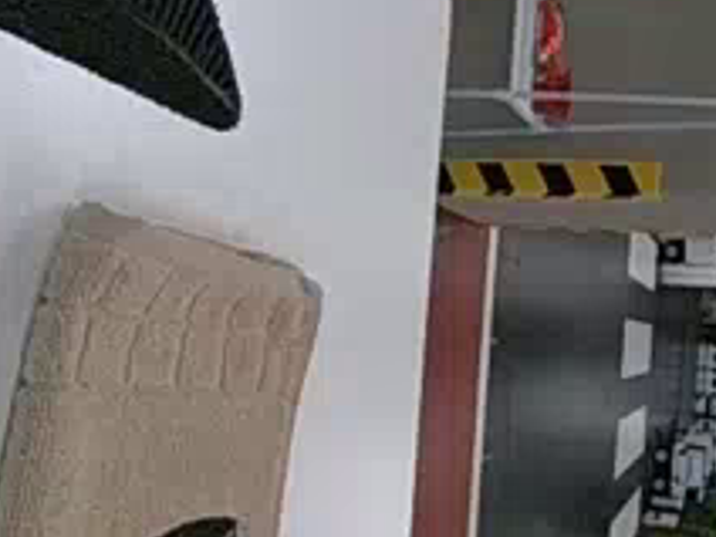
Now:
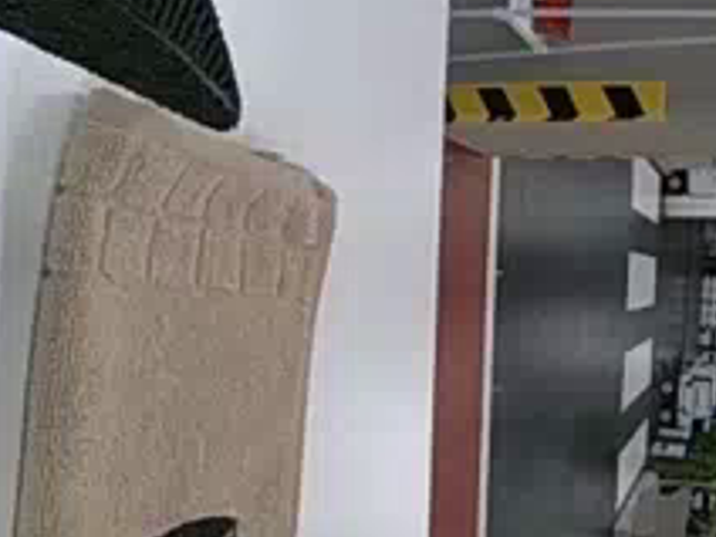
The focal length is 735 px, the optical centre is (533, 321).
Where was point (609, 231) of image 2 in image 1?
[605, 299]
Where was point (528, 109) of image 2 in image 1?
[526, 185]
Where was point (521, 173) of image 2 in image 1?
[519, 243]
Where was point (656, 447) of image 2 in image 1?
[649, 516]
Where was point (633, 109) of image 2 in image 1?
[629, 188]
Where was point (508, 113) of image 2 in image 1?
[506, 187]
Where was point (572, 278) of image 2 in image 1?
[567, 345]
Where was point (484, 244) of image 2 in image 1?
[479, 312]
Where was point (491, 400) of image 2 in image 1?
[481, 468]
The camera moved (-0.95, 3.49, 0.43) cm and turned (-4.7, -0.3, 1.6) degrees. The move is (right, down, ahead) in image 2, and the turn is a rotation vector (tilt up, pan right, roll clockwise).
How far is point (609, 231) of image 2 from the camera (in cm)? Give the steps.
In image 1: (605, 299)
Lens distortion: small
Without the rotation = (605, 299) rotated by (4.7, 0.3, -1.6) degrees = (608, 236)
Parallax in y = 236 - 231 = 5 px, too small to triangulate
Estimated depth: about 574.4 cm
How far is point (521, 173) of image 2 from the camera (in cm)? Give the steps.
In image 1: (519, 243)
Lens distortion: small
Without the rotation = (519, 243) rotated by (4.7, 0.3, -1.6) degrees = (520, 182)
Parallax in y = 182 - 173 = 9 px, too small to triangulate
Estimated depth: about 352.2 cm
